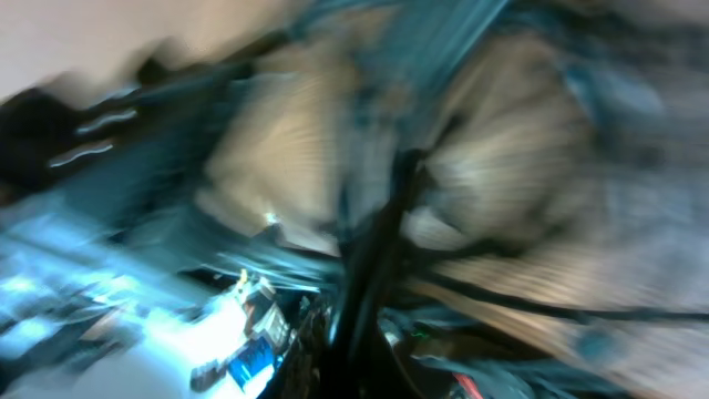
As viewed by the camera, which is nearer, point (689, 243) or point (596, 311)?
point (689, 243)

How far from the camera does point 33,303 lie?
133mm

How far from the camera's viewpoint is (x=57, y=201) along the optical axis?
9.9 centimetres

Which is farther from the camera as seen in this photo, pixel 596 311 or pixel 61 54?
pixel 61 54

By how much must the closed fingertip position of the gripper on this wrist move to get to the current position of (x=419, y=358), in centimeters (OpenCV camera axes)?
(5.5, 9.4, 19.1)

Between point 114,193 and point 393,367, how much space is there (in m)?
0.092

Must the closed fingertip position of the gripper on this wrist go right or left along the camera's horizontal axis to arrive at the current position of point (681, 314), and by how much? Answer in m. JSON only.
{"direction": "right", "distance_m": 0.140}

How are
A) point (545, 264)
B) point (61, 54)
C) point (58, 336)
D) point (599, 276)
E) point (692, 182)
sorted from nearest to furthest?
point (692, 182)
point (58, 336)
point (599, 276)
point (545, 264)
point (61, 54)

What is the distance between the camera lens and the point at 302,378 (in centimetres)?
6.0

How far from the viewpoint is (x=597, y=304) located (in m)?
0.183

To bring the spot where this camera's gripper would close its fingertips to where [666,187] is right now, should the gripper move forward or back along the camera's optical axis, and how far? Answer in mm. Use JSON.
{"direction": "forward", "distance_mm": 38}

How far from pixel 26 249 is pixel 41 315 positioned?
0.042 metres

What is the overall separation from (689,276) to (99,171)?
21.2 cm

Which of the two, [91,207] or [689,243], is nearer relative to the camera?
[91,207]

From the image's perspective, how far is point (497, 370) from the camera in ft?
0.824

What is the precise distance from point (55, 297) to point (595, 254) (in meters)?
0.229

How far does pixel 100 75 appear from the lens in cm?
65.0

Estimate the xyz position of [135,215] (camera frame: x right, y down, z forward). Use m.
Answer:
(-0.066, 0.006, 0.110)

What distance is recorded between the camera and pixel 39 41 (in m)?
0.610

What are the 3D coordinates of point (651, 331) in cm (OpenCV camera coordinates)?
(14.0, 6.3, 16.6)

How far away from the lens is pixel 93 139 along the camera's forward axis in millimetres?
127

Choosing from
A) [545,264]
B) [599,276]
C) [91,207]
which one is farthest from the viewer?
[545,264]

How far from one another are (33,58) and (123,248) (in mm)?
725

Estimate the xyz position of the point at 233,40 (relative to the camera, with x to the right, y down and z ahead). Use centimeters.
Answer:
(-13.6, -18.1, 41.2)

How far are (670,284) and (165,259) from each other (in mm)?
200

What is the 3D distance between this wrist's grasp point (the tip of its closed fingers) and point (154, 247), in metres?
0.073

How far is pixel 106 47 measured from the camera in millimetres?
654
